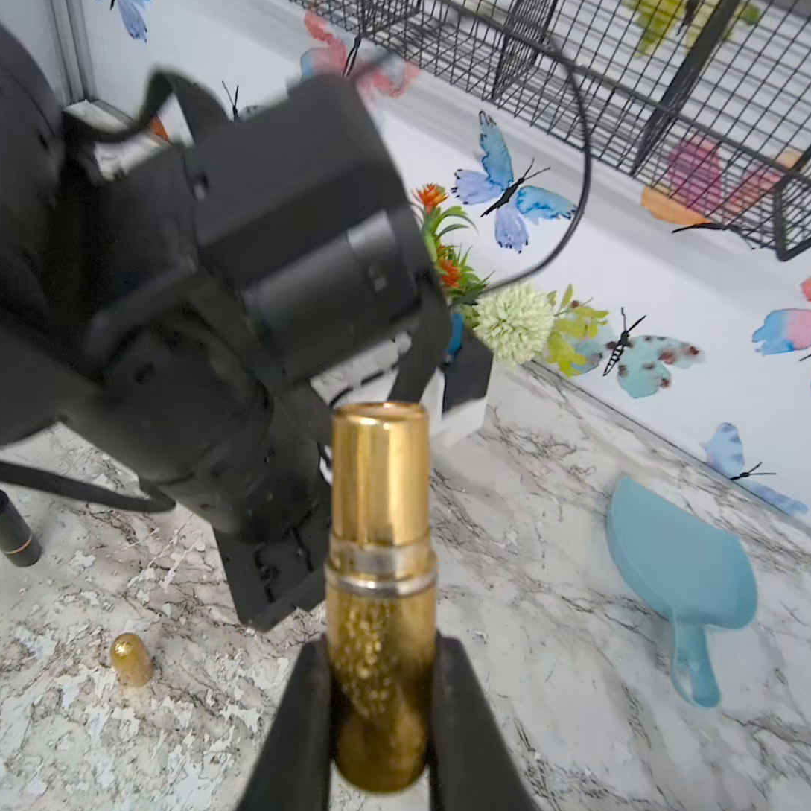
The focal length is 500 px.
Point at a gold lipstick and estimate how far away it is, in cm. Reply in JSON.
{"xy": [382, 556], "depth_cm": 7.8}
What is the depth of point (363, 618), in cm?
7.9
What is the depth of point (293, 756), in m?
0.07
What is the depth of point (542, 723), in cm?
37.3
